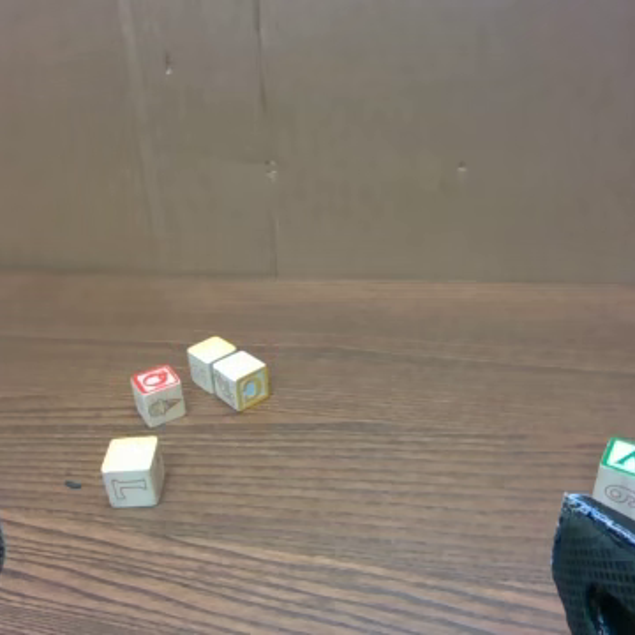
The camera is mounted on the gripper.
### From where this photo was taken, how far away is the leaf-marked block near (634, 464)?
[1] 16 cm [2] 8 cm [3] 59 cm [4] 31 cm
4

### How much lateral travel brings the tool tip in line with the leaf-marked block near (634, 464)?
[1] 19 cm to the left [2] 19 cm to the right
2

